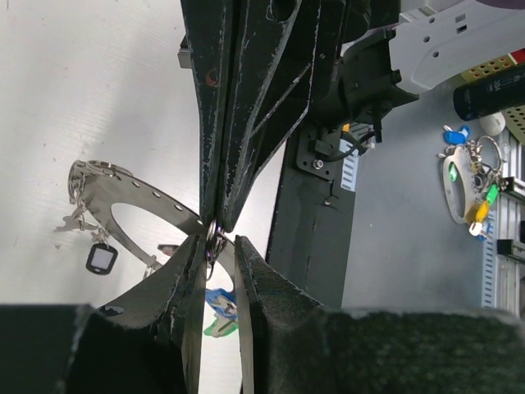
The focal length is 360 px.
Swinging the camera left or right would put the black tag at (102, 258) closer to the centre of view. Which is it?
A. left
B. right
A. left

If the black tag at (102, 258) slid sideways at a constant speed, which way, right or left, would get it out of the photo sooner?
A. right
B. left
B. left

